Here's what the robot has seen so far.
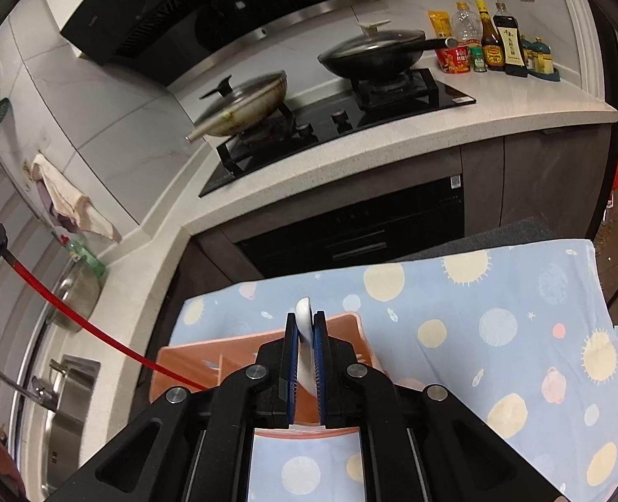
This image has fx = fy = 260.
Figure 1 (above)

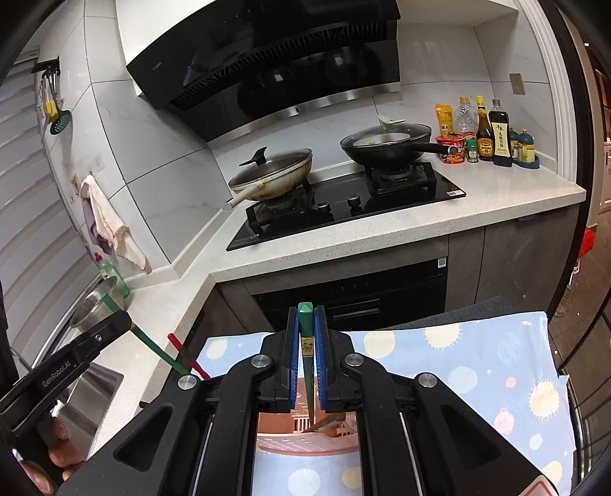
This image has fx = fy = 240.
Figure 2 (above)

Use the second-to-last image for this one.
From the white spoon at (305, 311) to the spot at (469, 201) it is 598mm.
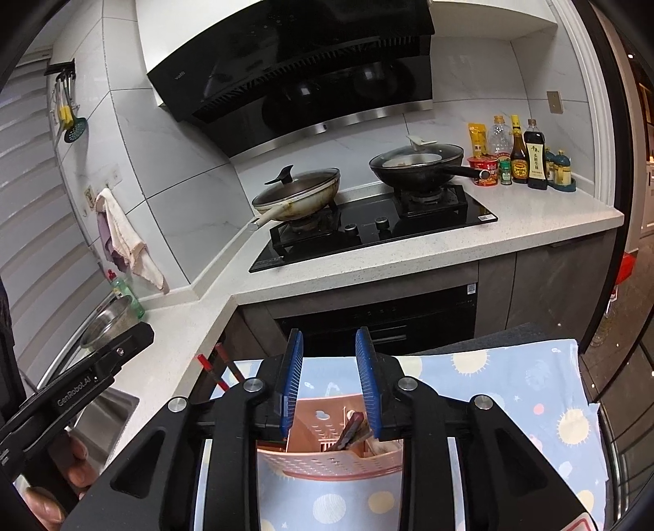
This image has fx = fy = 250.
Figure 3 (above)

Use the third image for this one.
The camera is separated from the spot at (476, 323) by 671mm.
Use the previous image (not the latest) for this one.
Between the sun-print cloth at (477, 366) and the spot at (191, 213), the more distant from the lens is the spot at (191, 213).
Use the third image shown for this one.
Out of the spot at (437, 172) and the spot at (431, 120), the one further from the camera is the spot at (431, 120).
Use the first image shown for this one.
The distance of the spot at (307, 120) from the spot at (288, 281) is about 570mm.
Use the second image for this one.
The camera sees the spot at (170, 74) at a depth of 513mm.
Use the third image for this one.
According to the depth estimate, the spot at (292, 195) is 732mm from the camera.
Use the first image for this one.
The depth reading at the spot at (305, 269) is 738mm.
